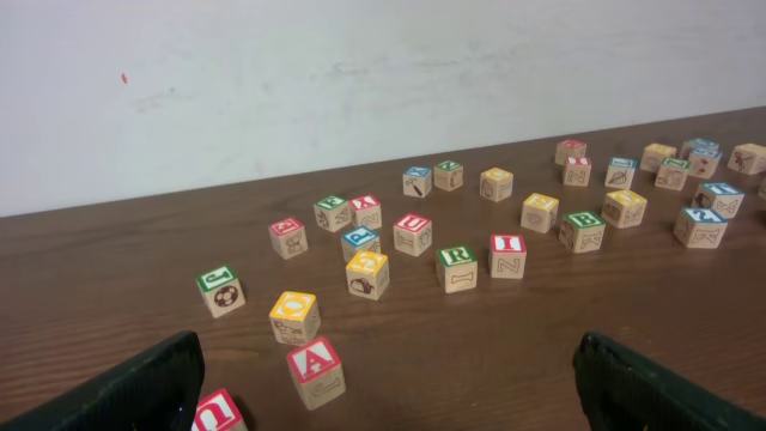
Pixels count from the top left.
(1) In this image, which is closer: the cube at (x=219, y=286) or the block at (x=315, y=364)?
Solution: The closer one is the block.
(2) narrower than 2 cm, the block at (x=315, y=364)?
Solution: no
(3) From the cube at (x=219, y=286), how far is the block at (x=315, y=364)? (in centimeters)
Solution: Straight line: 13.1 cm.
